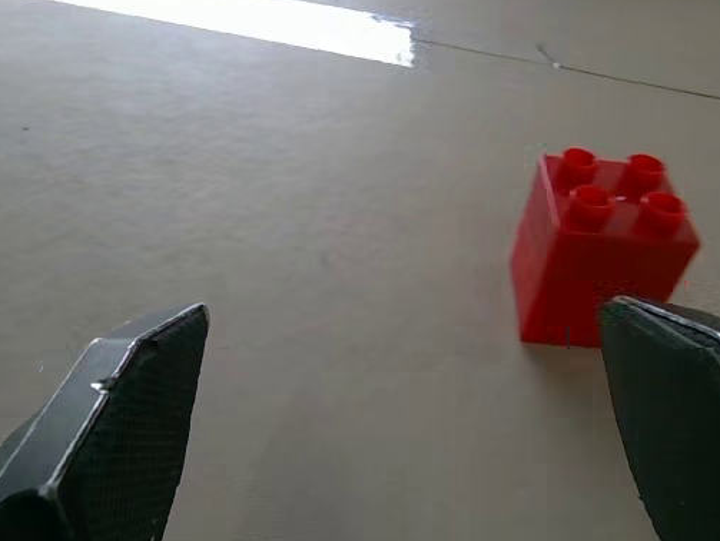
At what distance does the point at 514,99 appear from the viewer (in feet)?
0.774

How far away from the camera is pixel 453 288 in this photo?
0.159 metres

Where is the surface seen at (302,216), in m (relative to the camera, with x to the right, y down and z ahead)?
(-0.018, -0.017, 0.176)

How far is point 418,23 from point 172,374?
0.837ft

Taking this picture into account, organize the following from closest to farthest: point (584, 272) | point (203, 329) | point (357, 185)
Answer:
point (203, 329) < point (584, 272) < point (357, 185)

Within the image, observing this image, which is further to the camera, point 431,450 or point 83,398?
point 431,450

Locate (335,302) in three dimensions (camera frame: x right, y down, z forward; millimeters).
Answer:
(-7, 9, 152)

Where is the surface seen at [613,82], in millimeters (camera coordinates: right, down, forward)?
(113, -84, 250)

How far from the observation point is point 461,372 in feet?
0.456

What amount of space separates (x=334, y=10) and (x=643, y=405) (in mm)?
268

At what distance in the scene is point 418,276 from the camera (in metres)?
0.161

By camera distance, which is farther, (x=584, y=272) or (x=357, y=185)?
(x=357, y=185)

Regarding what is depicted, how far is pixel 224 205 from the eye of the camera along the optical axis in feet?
0.581

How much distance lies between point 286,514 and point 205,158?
127 mm

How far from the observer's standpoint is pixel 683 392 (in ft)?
0.243

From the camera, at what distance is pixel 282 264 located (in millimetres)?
161

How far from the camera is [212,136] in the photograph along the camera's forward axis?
8.00 inches

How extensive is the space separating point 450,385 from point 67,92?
190 mm

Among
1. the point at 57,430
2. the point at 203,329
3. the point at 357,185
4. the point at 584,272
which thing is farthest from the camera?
the point at 357,185

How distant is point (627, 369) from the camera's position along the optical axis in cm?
9.0

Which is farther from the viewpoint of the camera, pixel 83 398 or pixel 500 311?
pixel 500 311

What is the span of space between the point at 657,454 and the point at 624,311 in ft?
0.077
